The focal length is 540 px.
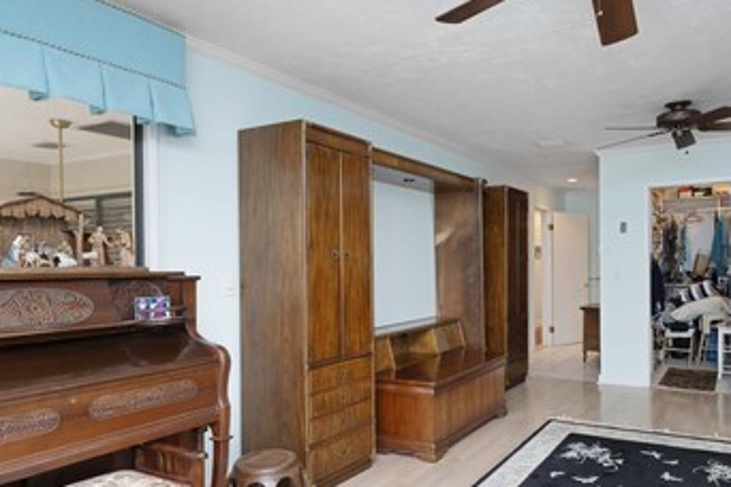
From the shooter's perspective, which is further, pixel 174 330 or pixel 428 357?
pixel 428 357

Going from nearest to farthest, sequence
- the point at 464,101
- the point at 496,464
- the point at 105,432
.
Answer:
the point at 105,432, the point at 496,464, the point at 464,101

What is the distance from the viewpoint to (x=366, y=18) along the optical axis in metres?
2.85

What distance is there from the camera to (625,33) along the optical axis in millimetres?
2043

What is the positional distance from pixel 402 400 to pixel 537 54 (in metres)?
2.39

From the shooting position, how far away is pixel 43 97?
265 cm

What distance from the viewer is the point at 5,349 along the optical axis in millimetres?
2179

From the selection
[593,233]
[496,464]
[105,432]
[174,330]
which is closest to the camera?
[105,432]

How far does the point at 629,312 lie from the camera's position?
17.7ft

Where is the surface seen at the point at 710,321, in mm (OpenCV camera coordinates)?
(4230, 954, 5903)

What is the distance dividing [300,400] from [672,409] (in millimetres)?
3352

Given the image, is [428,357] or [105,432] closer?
[105,432]

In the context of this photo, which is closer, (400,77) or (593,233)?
(400,77)

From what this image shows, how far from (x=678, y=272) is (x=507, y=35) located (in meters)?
5.57

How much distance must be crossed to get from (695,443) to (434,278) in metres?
2.66

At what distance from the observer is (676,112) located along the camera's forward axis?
369 cm

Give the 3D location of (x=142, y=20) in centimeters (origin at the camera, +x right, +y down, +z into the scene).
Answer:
(-103, -107, 298)

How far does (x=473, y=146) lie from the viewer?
573 cm

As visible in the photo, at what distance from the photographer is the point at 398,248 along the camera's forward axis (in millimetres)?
4857

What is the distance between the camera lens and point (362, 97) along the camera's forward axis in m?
4.18

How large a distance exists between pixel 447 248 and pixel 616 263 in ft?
6.59

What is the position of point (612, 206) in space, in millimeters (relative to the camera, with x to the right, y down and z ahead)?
(2720, -404, 5548)

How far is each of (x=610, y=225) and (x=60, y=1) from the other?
4.94 metres
